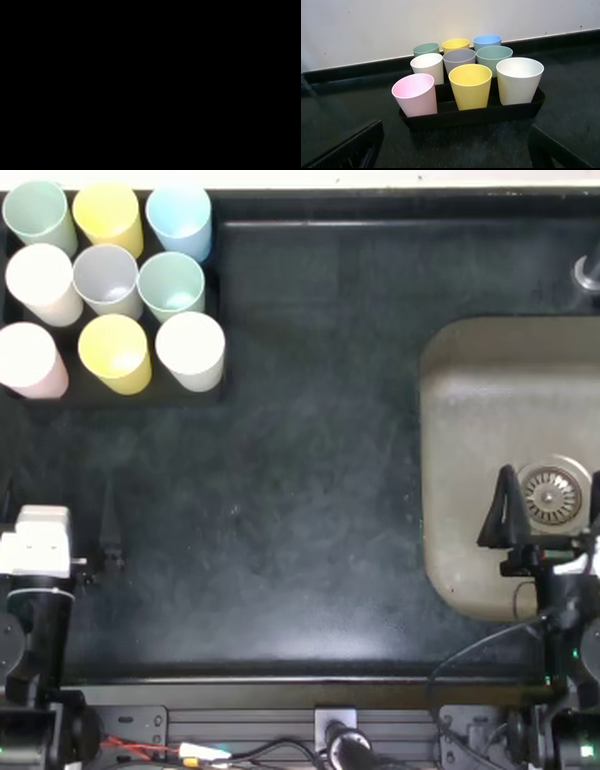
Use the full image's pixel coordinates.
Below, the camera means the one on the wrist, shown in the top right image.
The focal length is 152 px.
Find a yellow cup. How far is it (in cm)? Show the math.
Location: (470, 86)
Endpoints: (452, 88), (490, 84)
Size in pixels = √((490 − 452)² + (88 − 84)²) = 38 px
Physical size ≈ 7.1 cm
Distance from the camera = focal length × physical size / size in pixels = 152 × 7.1 / 38 = 28.4 cm
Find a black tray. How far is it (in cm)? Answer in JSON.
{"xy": [474, 117], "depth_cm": 28.7}
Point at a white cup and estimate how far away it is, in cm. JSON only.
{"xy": [519, 79], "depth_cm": 26.3}
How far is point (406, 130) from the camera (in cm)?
31.7
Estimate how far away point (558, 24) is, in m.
0.51
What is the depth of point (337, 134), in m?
0.34
